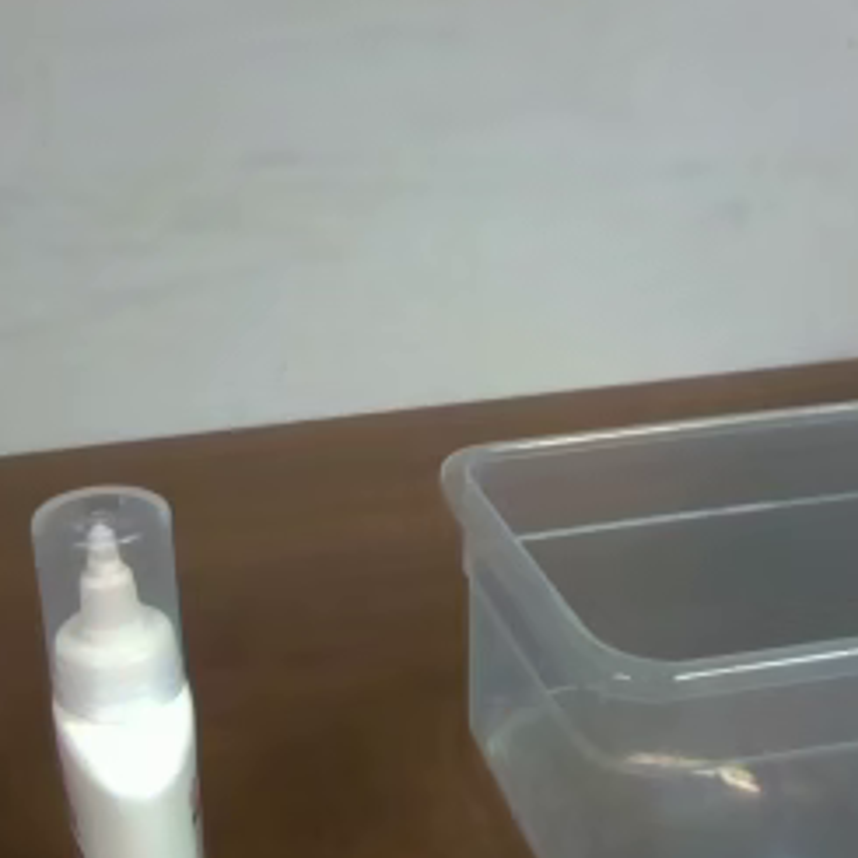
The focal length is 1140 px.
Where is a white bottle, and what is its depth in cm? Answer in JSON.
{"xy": [120, 674], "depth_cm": 23.9}
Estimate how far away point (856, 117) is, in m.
0.637
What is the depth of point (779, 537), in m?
0.397
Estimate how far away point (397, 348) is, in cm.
64.4
